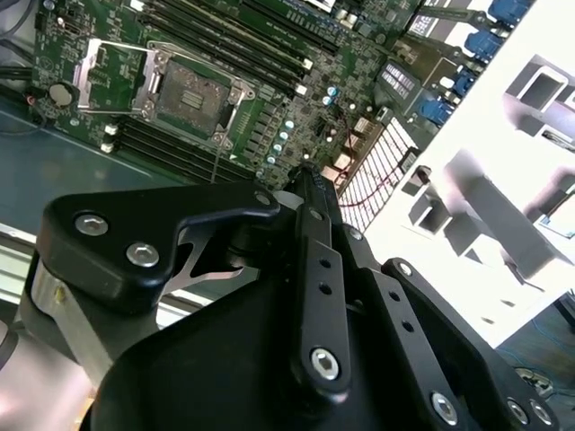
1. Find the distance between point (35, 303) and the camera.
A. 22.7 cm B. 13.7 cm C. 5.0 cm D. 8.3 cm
D
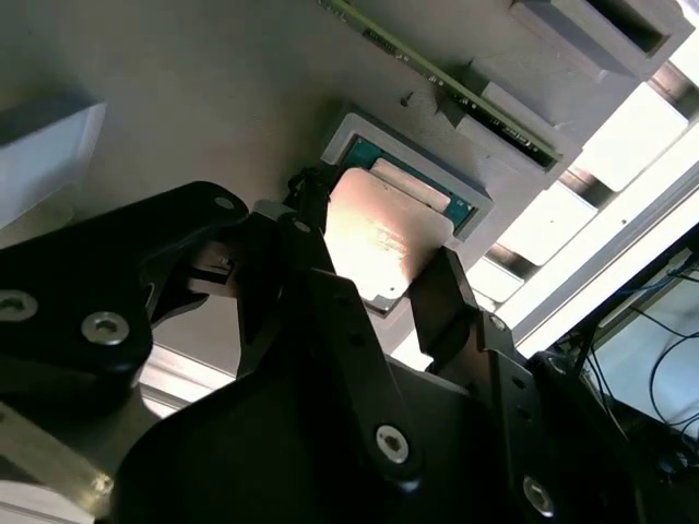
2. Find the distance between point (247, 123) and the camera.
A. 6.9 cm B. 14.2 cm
B
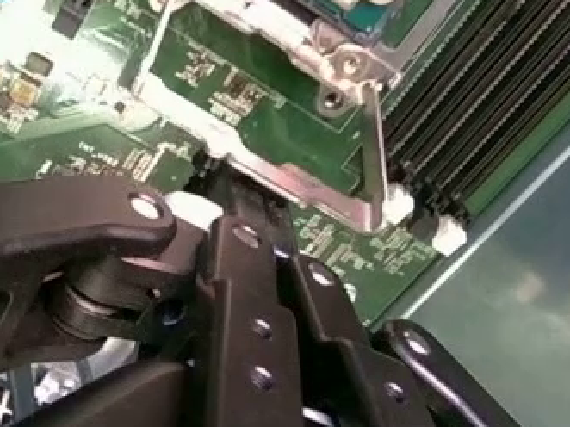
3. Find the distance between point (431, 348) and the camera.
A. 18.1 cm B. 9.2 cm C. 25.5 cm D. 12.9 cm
D
